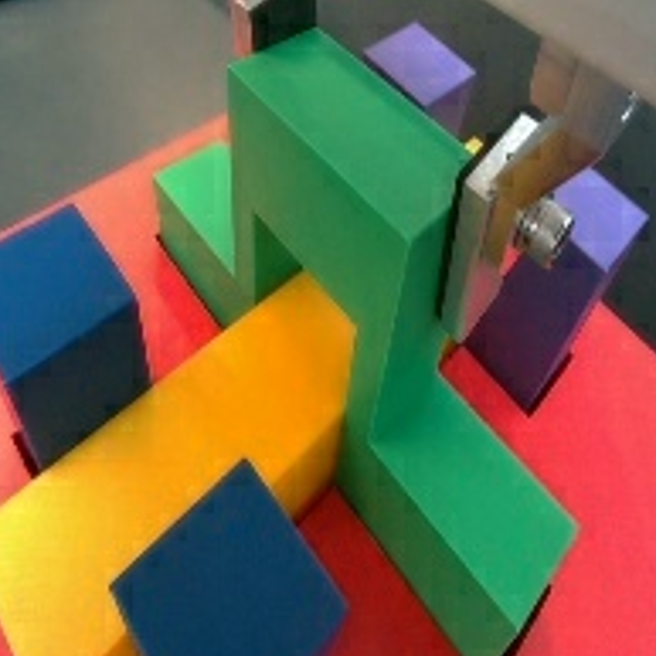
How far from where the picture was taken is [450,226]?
0.374ft

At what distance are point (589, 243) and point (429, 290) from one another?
0.207ft

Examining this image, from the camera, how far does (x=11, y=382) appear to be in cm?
10.9

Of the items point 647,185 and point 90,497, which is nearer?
point 90,497

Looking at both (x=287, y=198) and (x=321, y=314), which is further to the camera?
(x=321, y=314)

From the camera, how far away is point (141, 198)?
0.702 ft

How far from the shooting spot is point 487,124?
12.50 inches

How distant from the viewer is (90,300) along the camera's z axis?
0.120 meters

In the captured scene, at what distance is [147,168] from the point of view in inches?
8.76

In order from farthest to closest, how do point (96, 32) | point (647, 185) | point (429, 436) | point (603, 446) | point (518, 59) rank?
point (96, 32) > point (518, 59) > point (647, 185) > point (603, 446) > point (429, 436)

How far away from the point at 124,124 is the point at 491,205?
0.272 meters

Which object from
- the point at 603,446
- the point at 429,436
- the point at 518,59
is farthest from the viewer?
the point at 518,59

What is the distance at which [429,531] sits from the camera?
0.442 ft

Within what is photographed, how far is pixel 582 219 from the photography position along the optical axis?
0.158m

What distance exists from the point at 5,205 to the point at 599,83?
283 mm

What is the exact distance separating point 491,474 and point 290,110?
0.289 ft

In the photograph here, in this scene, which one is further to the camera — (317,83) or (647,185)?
(647,185)

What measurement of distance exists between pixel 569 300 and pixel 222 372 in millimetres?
105

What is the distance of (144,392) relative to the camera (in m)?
0.146

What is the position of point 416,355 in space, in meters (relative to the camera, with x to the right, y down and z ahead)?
(0.023, 0.005, 0.135)

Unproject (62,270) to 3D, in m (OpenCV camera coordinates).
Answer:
(-0.061, -0.010, 0.123)

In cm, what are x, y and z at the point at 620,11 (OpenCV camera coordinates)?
(3.4, -2.7, 6.0)

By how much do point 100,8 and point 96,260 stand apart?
0.306 m
